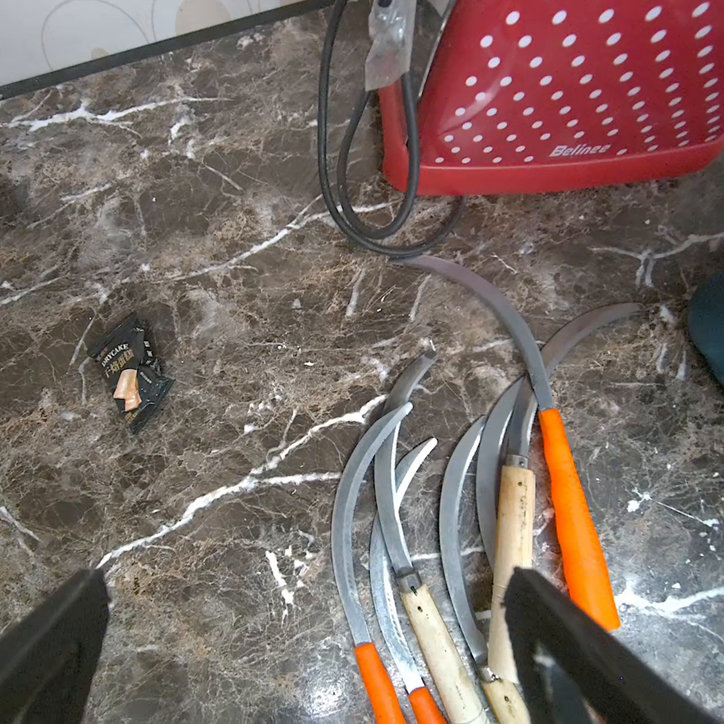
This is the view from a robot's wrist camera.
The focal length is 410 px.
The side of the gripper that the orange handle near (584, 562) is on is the right.
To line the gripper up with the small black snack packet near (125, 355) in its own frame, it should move 0.145 m to the left and 0.055 m down.
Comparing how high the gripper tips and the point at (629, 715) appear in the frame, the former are higher.
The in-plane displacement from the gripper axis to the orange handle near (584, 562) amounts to 0.197 m to the right and 0.162 m down.
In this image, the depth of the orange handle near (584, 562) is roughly 0.289 m.
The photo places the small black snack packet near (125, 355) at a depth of 0.323 m.
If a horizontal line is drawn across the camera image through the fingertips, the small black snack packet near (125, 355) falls above it.
